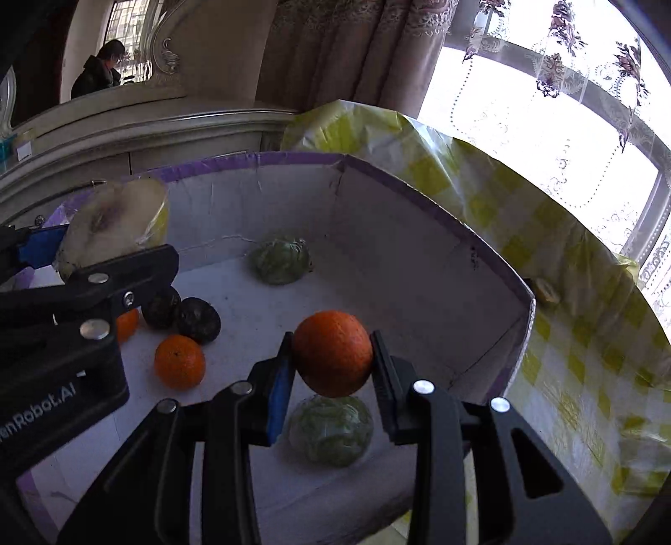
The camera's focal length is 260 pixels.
Measured from the camera, the farther of the surface at (456, 266) and the surface at (375, 465) is the surface at (456, 266).
Between the surface at (375, 465) and the surface at (231, 231), the distance is 0.257 meters.
The depth of the surface at (221, 244) is 0.259 meters.
